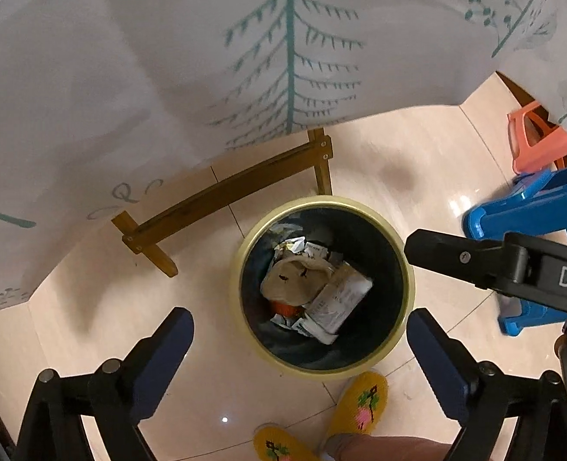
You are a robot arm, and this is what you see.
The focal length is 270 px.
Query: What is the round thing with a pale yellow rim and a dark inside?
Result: A rubbish bin.
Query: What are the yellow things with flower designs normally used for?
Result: Wearing on the feet.
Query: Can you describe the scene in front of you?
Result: I'm looking down at a round bin with a dark inside and some rubbish in it, standing on a pale tiled floor. A white cloth with green leafy patterns hangs across the top of the view, with a brown wooden frame below it. Someone's feet in yellow slippers are at the bottom, and there are blue and orange plastic things on the right.
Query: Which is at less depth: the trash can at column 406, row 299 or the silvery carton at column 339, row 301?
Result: the trash can
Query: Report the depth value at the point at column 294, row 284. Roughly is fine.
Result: 446 mm
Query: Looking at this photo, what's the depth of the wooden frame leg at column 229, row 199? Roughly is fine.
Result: 444 mm
